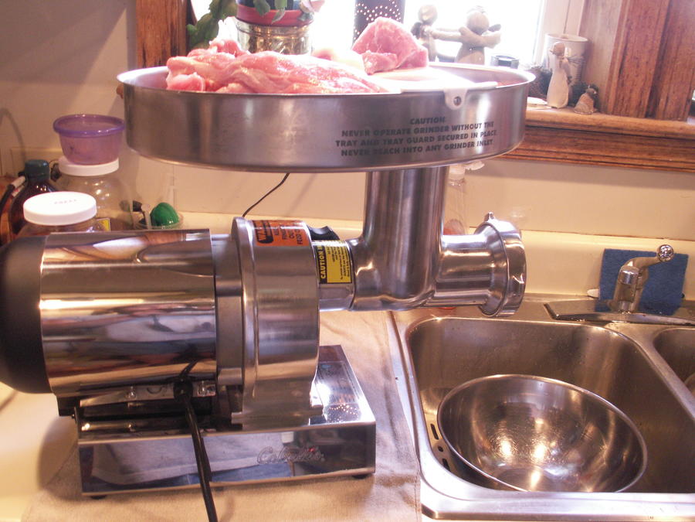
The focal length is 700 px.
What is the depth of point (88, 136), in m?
1.002
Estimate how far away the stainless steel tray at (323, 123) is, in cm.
64.6
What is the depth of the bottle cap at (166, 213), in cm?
97.0
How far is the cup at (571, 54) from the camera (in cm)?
118.4
